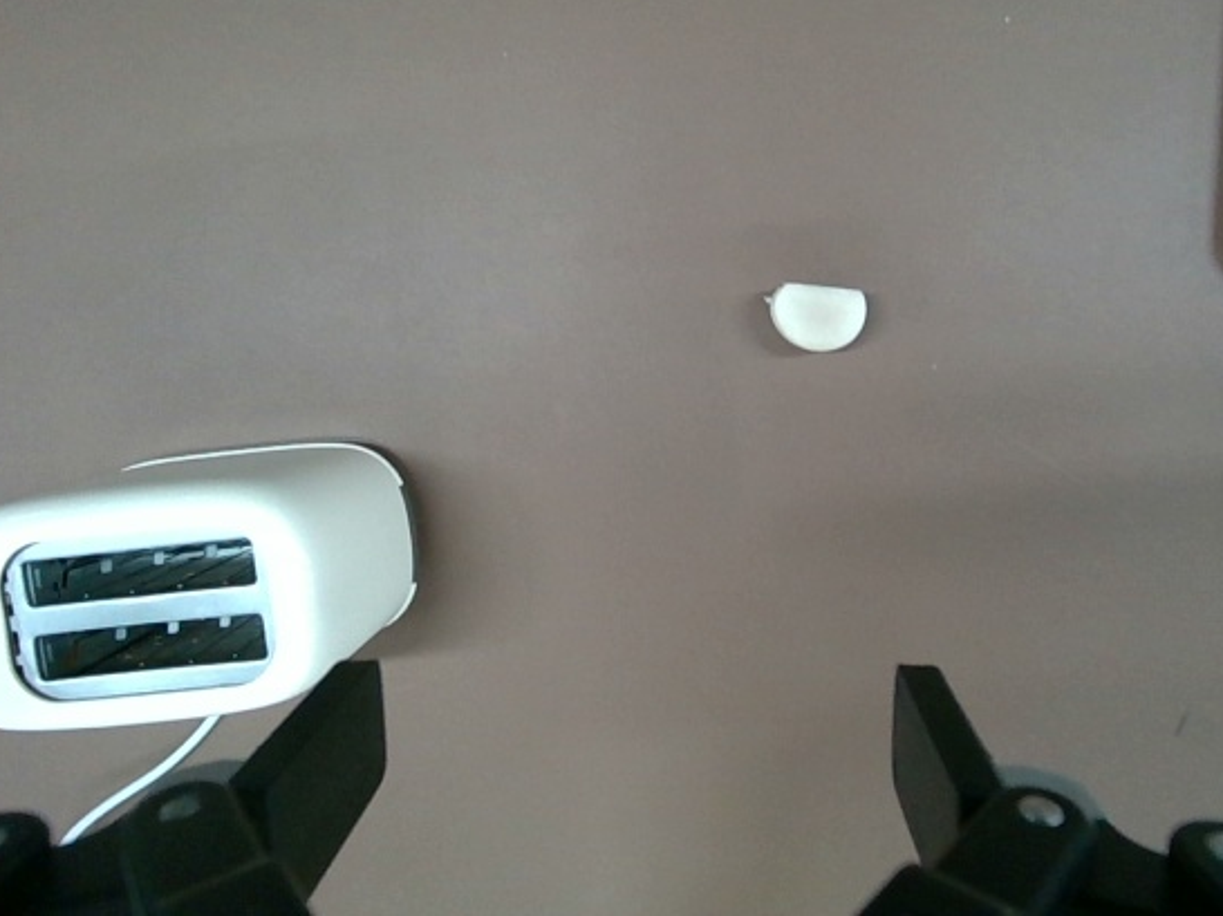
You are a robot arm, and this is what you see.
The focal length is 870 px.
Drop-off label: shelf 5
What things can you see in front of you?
I can see a white two-slot toaster with a cord and a small white half-round piece on a plain brownish-grey surface.
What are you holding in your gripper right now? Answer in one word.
Nothing
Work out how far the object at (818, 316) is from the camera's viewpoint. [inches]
~23.1 inches
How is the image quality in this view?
Slightly soft and grainy, but clear enough
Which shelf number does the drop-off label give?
Shelf 5
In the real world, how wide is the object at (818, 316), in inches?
~2.5 inches
